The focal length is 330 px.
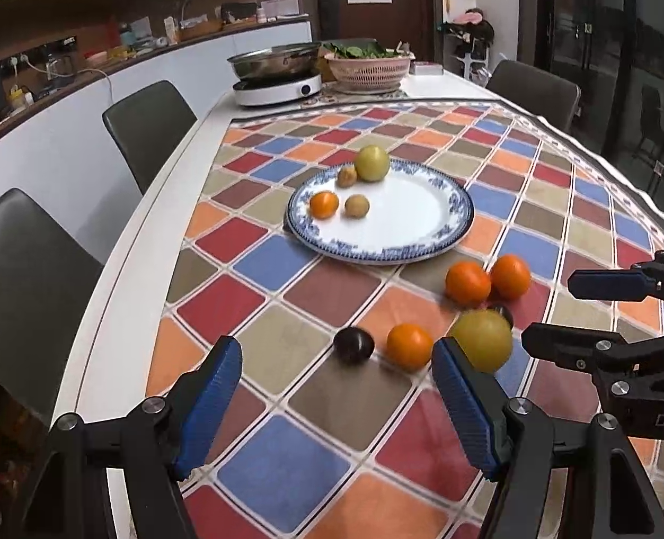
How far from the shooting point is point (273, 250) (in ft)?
1.131

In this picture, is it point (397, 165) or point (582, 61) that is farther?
point (582, 61)

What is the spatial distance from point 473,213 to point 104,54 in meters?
1.838

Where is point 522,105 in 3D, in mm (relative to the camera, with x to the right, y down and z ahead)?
(536, -457, 714)

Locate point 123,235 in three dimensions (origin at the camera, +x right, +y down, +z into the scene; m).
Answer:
(-0.303, -0.046, 0.401)

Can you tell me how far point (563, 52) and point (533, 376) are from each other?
2.001m

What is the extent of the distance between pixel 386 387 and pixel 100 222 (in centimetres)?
115.0

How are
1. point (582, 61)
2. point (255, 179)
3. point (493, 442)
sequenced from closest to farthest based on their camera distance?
point (493, 442) < point (255, 179) < point (582, 61)

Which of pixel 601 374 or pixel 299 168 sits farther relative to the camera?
pixel 299 168

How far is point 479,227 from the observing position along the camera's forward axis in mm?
341

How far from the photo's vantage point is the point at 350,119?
62.8 cm

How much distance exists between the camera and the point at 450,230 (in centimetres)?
32.4

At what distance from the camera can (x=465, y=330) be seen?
0.681 feet

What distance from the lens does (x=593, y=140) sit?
3.949 feet

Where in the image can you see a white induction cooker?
[278,91]

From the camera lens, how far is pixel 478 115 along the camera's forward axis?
2.067ft

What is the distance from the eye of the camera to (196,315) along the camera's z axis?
0.288 meters

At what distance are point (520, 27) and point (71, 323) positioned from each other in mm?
2389
